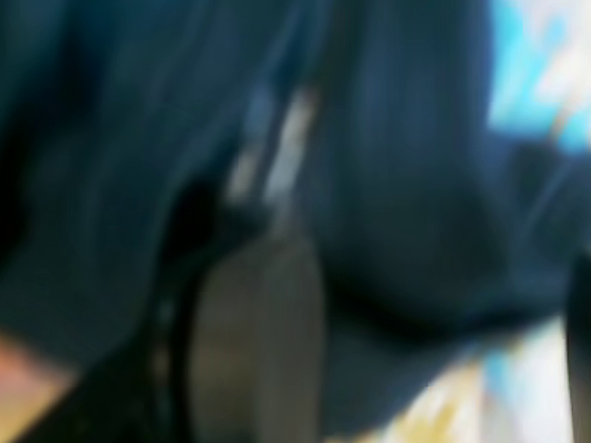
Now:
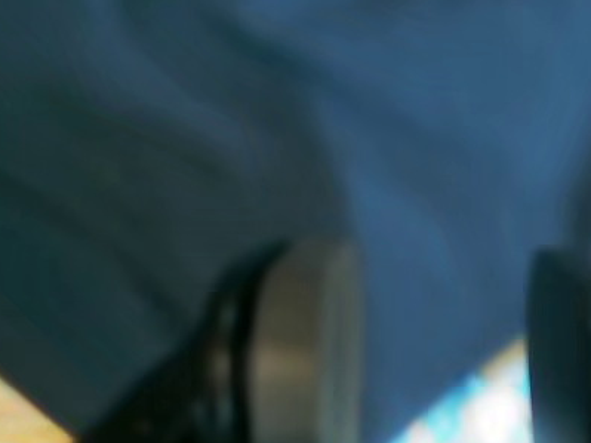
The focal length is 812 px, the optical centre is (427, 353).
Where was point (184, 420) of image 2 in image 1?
on the gripper
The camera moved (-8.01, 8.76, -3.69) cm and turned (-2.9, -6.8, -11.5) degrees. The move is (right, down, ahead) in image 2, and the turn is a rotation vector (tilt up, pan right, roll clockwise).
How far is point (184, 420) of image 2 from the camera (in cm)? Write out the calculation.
Match in image 1: it moves with the camera, so can't triangulate
Estimated depth ≈ 8.2 cm
